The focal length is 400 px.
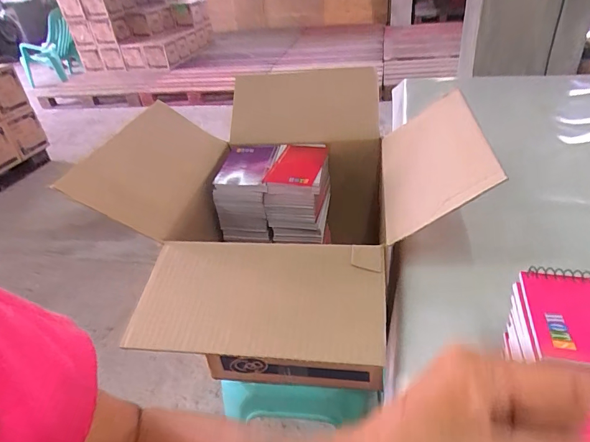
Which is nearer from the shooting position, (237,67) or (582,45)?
(582,45)

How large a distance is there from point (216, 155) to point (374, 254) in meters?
0.357

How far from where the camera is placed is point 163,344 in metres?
0.399

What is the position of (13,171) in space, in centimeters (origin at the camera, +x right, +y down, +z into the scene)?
(-146.7, -25.7, 208.7)

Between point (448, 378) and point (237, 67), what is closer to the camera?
point (448, 378)

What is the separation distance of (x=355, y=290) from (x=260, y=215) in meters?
0.256

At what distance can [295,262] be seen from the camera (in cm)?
44.4

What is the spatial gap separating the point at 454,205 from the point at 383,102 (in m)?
2.069

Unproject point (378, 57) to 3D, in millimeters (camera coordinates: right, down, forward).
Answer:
(522, -1021, 2470)

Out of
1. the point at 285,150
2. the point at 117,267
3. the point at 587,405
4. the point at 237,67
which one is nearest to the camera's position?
the point at 587,405

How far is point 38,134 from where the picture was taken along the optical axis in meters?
2.227

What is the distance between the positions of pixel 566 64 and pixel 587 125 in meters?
0.358

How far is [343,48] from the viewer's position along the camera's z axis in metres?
2.671

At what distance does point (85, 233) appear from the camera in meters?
1.901

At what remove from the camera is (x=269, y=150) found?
0.685 meters

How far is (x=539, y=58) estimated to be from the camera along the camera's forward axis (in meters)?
0.928

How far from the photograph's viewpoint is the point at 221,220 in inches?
25.47

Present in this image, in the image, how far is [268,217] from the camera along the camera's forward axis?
0.626 meters

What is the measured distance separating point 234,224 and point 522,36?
77.4 cm

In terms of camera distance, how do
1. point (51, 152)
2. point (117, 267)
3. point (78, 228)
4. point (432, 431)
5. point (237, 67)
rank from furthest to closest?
point (237, 67)
point (51, 152)
point (78, 228)
point (117, 267)
point (432, 431)

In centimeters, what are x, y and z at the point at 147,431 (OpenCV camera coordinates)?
(-11.0, 15.8, 30.0)

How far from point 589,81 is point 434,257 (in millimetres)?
679
